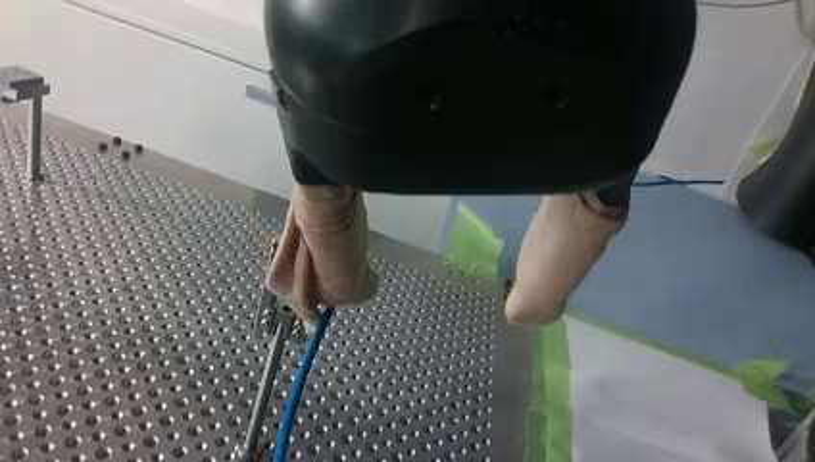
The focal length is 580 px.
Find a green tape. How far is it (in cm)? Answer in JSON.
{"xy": [473, 249], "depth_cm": 79.1}
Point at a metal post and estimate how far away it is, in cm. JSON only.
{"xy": [35, 110], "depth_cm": 58.3}
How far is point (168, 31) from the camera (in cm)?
114.4
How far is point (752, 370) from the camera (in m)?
0.759
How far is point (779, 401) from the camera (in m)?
0.724
